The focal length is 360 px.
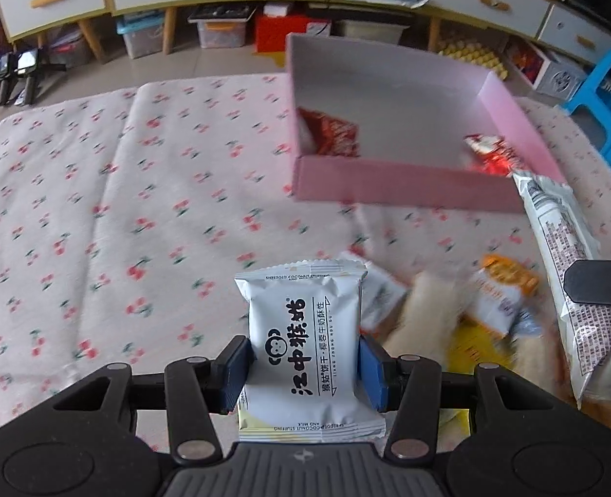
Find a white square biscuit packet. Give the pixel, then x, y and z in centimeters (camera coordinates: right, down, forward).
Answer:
[305,351], at (0.0, 4.1, 14.0)

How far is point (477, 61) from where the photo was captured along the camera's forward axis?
3.537 feet

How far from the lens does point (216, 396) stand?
96mm

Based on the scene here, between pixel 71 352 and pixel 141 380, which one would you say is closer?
pixel 141 380

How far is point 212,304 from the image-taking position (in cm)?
21.8

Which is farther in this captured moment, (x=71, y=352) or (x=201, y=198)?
(x=201, y=198)

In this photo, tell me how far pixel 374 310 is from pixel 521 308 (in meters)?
0.11

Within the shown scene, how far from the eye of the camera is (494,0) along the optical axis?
836 millimetres

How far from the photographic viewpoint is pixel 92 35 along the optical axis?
835 mm

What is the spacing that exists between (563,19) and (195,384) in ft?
4.89

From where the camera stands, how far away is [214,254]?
23.7cm

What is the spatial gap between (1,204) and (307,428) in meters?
0.32

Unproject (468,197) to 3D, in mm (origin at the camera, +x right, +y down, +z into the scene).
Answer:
(132, -42, 272)

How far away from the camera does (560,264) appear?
0.443 ft

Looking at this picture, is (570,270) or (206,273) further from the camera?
(206,273)

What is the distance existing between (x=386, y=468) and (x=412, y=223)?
0.771 feet

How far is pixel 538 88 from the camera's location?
109.7 cm

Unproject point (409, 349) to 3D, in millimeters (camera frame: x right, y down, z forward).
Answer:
(58, 56, 191)
